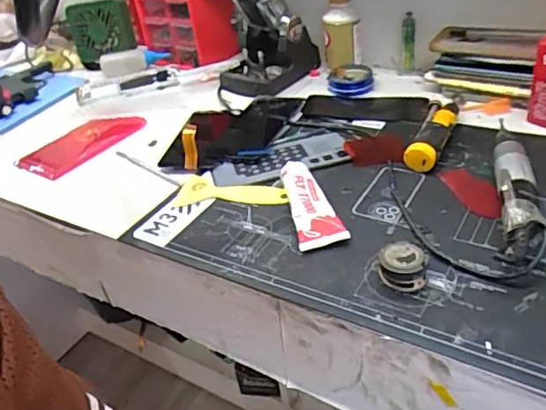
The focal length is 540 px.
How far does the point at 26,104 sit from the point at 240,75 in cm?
30.5

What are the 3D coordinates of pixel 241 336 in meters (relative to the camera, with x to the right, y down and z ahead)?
(-0.029, 0.123, 0.504)

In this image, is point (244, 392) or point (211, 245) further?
point (244, 392)

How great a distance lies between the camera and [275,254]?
48.3 cm

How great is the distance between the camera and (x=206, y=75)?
0.749m

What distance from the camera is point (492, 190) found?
1.690ft

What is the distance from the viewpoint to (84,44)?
826mm

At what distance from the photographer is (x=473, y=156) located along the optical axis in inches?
22.65

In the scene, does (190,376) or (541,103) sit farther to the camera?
(190,376)

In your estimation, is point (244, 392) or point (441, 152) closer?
point (441, 152)

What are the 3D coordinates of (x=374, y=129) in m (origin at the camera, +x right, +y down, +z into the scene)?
(0.122, -0.091, 0.645)

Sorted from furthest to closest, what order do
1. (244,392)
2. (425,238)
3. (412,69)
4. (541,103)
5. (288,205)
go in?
1. (244,392)
2. (412,69)
3. (541,103)
4. (288,205)
5. (425,238)

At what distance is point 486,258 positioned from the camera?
1.461 feet

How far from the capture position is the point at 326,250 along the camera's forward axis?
47.5 cm

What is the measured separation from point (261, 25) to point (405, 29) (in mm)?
198

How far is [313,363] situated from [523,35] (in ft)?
1.539

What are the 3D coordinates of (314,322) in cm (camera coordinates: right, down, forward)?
(3.4, 9.4, 43.4)

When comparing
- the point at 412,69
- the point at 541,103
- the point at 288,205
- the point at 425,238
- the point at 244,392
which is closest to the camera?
the point at 425,238

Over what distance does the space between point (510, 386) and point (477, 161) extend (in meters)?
0.273

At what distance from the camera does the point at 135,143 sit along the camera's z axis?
2.184ft

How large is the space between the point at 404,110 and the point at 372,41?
132 millimetres

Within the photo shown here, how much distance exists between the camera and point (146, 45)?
82.8 centimetres

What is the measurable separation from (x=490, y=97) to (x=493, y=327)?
0.356 metres
